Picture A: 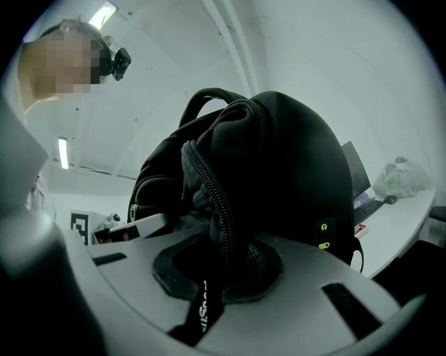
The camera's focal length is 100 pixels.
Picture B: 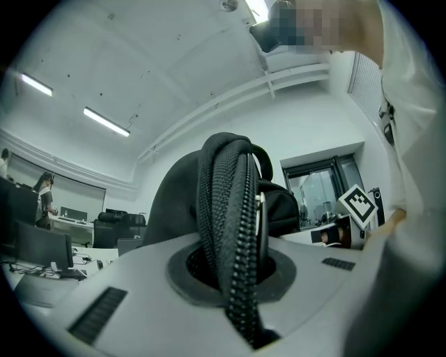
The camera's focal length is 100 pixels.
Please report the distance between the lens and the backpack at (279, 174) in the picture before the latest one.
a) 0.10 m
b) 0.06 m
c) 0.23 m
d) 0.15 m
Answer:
a) 0.10 m
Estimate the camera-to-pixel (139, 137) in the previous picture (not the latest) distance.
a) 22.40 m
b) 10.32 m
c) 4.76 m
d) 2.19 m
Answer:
d) 2.19 m
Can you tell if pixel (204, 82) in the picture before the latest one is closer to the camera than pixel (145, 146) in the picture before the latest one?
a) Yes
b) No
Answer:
a) Yes
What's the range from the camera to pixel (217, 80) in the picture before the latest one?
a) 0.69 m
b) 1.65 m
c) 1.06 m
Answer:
b) 1.65 m
